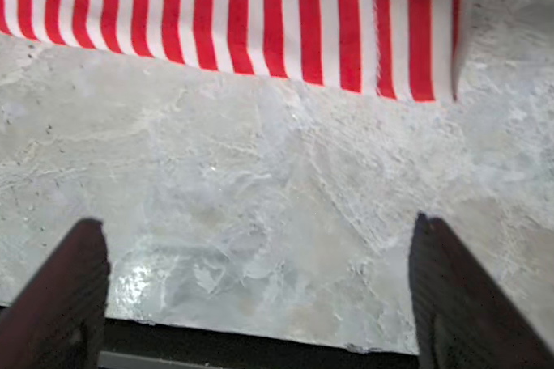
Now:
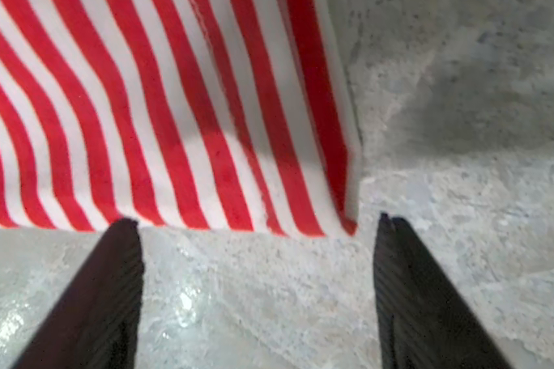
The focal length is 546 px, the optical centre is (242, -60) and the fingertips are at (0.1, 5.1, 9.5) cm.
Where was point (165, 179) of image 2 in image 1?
[296, 32]
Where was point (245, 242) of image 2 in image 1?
[351, 108]
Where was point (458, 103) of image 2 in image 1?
out of view
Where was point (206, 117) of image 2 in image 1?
out of view
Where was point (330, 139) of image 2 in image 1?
[457, 20]
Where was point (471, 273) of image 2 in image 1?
[550, 168]
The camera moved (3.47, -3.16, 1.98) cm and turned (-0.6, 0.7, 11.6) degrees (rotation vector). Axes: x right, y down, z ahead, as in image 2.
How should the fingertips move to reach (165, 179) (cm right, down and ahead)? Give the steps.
Same point in image 1: (296, 32)
Lens distortion: small
Without the rotation = (296, 32) rotated by (0.6, -0.7, -11.6) degrees = (306, 14)
Disparity in y = 14 − 179 = -165 px
Pixels from centre = 14 − (-60) = 74 px
Depth = (focal length × move down − pixels from centre × move ahead) / disparity = (546 × (-3.16) − 74 × 1.98) / (-165) = (-1725.36 − 146.52) / (-165) = -1871.88 / (-165) = 11.3 cm
Right of the camera ≈ -1.6 cm
Down from the camera ≈ 4.7 cm
Offset = (right, down, depth) − fingertips = (-1.6, 4.7, 11.3) − (0.1, 5.1, 9.5) = (-1.7, -0.4, 1.8) cm
Between the fingers? no
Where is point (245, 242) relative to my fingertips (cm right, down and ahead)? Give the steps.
Same point in image 1: (351, 108)
Lens distortion: small
Without the rotation = (351, 108) rotated by (0.6, -0.7, -11.6) degrees = (375, 77)
Disparity in y = 77 − 242 = -165 px
Pixels from centre = 77 − (-60) = 137 px
Depth = (focal length × move down − pixels from centre × move ahead) / disparity = (546 × (-3.16) − 137 × 1.98) / (-165) = (-1725.36 − 271.26) / (-165) = -1996.62 / (-165) = 12.1 cm
Right of the camera ≈ 0.1 cm
Down from the camera ≈ 6.3 cm
Offset = (right, down, depth) − fingertips = (0.1, 6.3, 12.1) − (0.1, 5.1, 9.5) = (0.0, 1.2, 2.6) cm
Between the fingers? no
